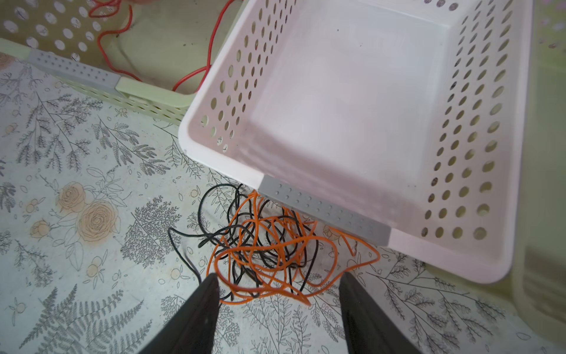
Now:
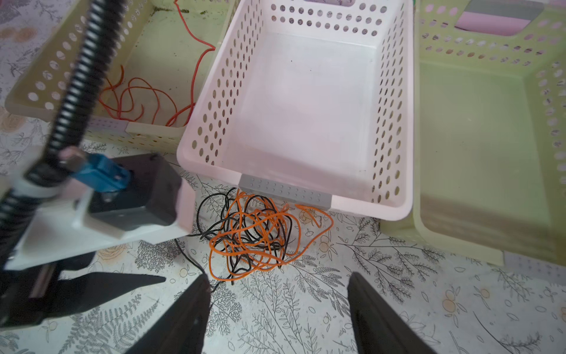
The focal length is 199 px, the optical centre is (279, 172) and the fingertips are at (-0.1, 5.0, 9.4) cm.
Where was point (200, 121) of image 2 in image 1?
[215, 91]
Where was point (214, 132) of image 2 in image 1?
[231, 107]
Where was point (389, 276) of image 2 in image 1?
[429, 327]
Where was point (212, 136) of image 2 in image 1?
[228, 112]
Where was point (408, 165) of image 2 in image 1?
[509, 201]
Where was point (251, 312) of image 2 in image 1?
[250, 338]
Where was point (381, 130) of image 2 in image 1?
[450, 139]
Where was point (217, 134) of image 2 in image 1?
[235, 110]
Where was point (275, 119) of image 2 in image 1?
[308, 103]
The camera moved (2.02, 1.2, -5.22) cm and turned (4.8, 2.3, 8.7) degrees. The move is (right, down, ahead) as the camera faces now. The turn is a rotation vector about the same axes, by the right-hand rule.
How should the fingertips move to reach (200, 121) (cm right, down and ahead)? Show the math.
Match in image 1: (215, 91)
Lens distortion: small
With the camera's turn undone = (215, 91) rotated by (-4.8, -2.3, -8.7) degrees = (198, 120)
Disparity in x = 198 − 200 = -2 px, too small to triangulate
Depth by eye ≈ 20.2 cm
Right of the camera ≈ -8.0 cm
Down from the camera ≈ -4.8 cm
Offset = (right, down, depth) − fingertips = (-8.0, -4.8, 20.2) − (-0.1, 5.0, 9.4) = (-7.9, -9.8, 10.8) cm
Would the fingertips close on that exact spot? no
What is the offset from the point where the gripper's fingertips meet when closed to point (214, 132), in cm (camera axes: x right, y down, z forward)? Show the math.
Match in image 1: (231, 107)
Lens distortion: small
With the camera's turn undone = (231, 107) rotated by (-4.8, -2.3, -8.7) degrees = (216, 133)
Disparity in x = 216 − 214 = 2 px, too small to triangulate
Depth by eye ≈ 23.4 cm
Right of the camera ≈ -7.7 cm
Down from the camera ≈ -4.4 cm
Offset = (right, down, depth) − fingertips = (-7.7, -4.4, 23.4) − (-0.1, 5.0, 9.4) = (-7.6, -9.4, 14.0) cm
Would the fingertips close on that exact spot? no
